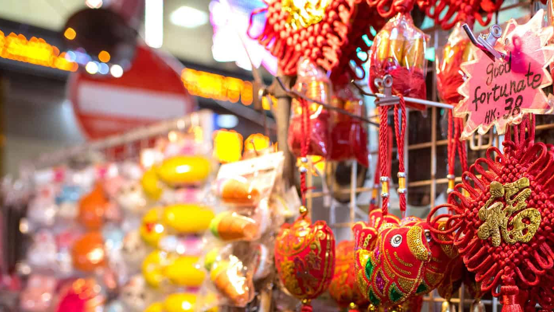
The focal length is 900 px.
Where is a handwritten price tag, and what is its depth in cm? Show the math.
Location: (509, 79)
Edge pixels: (464, 138), (547, 28)
Apparent size = √((547 - 464)² + (138 - 28)²) = 138 px
Actual size ≈ 10.2 cm
Distance from the camera = focal length · actual size / apparent size = 900 · 10.2 / 138 = 66.5 cm
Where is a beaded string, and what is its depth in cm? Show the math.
Location: (401, 152)
Edge pixels: (399, 94), (402, 216)
Apparent size = √((402 - 399)² + (216 - 94)²) = 122 px
Actual size ≈ 10.3 cm
Distance from the camera = focal length · actual size / apparent size = 900 · 10.3 / 122 = 76.0 cm
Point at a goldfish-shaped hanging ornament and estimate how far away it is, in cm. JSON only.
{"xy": [307, 285], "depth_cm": 82.3}
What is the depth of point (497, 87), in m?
0.681
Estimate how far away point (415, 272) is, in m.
0.714
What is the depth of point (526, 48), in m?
0.662
